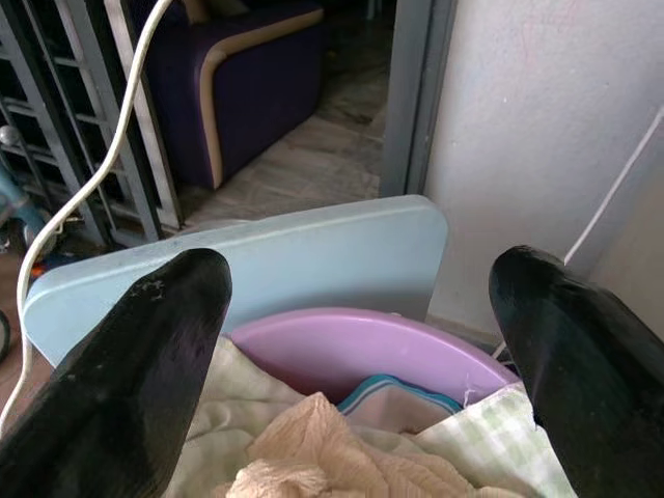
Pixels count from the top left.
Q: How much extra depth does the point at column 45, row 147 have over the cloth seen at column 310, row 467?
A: 85.2 cm.
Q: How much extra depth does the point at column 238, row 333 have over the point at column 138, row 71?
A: 5.1 cm.
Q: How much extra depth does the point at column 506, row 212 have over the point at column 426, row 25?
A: 18.1 cm.
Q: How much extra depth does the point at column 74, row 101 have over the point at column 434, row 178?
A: 19.0 cm.
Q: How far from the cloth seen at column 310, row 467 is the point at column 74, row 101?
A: 107.2 cm.
